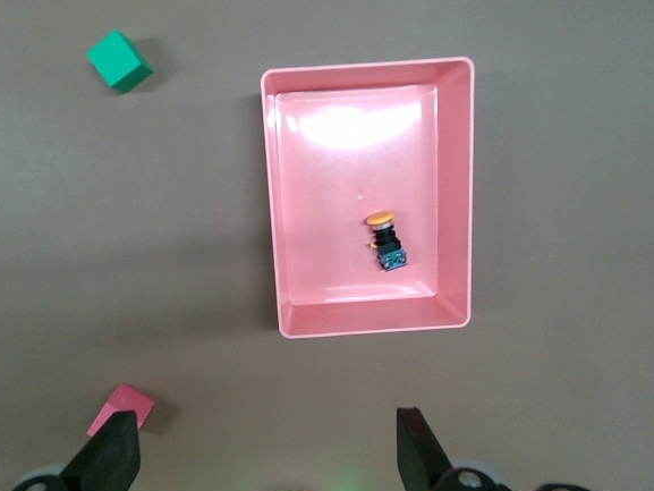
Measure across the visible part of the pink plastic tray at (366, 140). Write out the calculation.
Real size ≈ 32.4 cm
Edge pixels: (366, 64), (383, 330)
Apparent size = √((383 − 366)² + (330 − 64)²) = 267 px
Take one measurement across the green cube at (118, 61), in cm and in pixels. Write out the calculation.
Real size ≈ 5.4 cm
Edge pixels: (101, 75), (136, 49)
Apparent size = √((136 − 101)² + (75 − 49)²) = 44 px
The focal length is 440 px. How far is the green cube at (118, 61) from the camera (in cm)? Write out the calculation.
Distance = focal length × real size / apparent size = 440 × 5.4 / 44 = 54.0 cm
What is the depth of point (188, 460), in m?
0.707
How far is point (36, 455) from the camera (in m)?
0.702
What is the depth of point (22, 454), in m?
0.702
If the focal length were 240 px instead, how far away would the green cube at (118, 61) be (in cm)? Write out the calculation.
Distance = focal length × real size / apparent size = 240 × 5.4 / 44 = 29.5 cm
